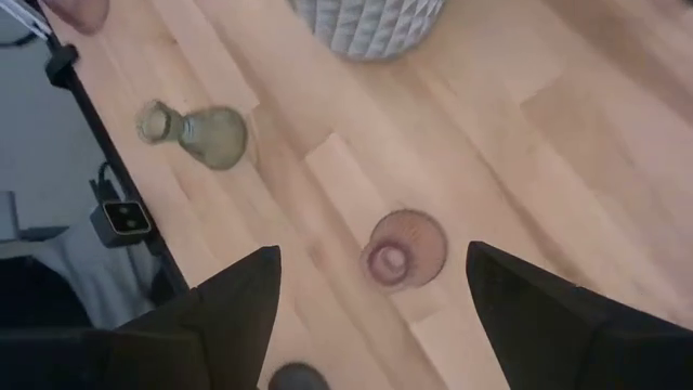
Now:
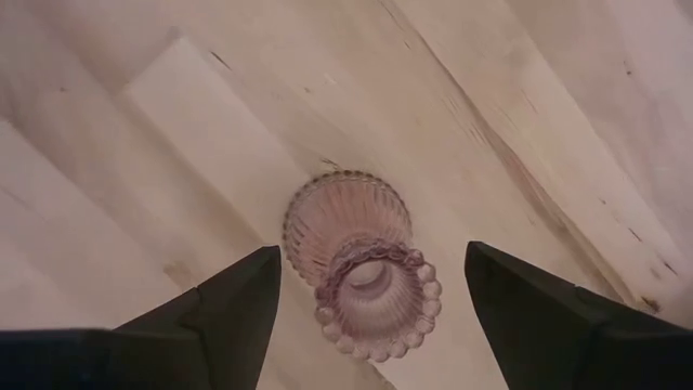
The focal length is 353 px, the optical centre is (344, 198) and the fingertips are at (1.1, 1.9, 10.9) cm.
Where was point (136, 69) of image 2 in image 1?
[311, 148]
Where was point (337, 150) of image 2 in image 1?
[407, 198]
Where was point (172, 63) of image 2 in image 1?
[328, 145]
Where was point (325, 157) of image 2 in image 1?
[400, 201]
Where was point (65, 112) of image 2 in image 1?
[278, 166]
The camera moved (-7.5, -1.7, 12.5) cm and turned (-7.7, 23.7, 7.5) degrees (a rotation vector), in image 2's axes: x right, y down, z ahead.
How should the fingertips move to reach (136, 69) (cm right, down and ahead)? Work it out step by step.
Same point in image 1: (311, 148)
Lens distortion: small
With the camera's turn undone = (311, 148) rotated by (7.7, -23.7, -7.5) degrees = (133, 103)
Shift in y = 103 - 69 = 34 px
Pixels from centre = 103 - 198 = -95 px
Depth = (focal length * move down - pixels from centre * move ahead) / shift = (353 * (-1.7) - (-95) * 12.5) / 34 = (-600.1 - (-1187.5)) / 34 = 587.4 / 34 = 17.3 cm
Right of the camera = (x - centre x) * depth / focal length = (136 - 344) * 17.3 / 353 = -10.2 cm
Down from the camera = (y - centre y) * depth / focal length = (69 - 198) * 17.3 / 353 = -6.3 cm
From the fingertips = (right, down, depth) - fingertips = (-10.2, -6.3, 17.3) - (1.1, 1.9, 10.9) = (-11.3, -8.2, 6.4) cm
Would closing now pinch that exact spot? no
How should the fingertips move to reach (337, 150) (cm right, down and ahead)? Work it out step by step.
Same point in image 1: (407, 198)
Lens distortion: small
With the camera's turn undone = (407, 198) rotated by (7.7, -23.7, -7.5) degrees = (255, 151)
Shift in x = 255 - 337 = -82 px
Pixels from centre = 255 - 344 = -89 px
Depth = (focal length * move right - pixels from centre * move ahead) / shift = (353 * (-7.5) - (-89) * 12.5) / (-82) = (-2647.5 - (-1112.5)) / (-82) = -1535 / (-82) = 18.7 cm
Right of the camera = (x - centre x) * depth / focal length = (337 - 344) * 18.7 / 353 = -0.4 cm
Down from the camera = (y - centre y) * depth / focal length = (150 - 198) * 18.7 / 353 = -2.5 cm
From the fingertips = (right, down, depth) - fingertips = (-0.4, -2.5, 18.7) - (1.1, 1.9, 10.9) = (-1.5, -4.4, 7.8) cm
Would closing now pinch that exact spot? no
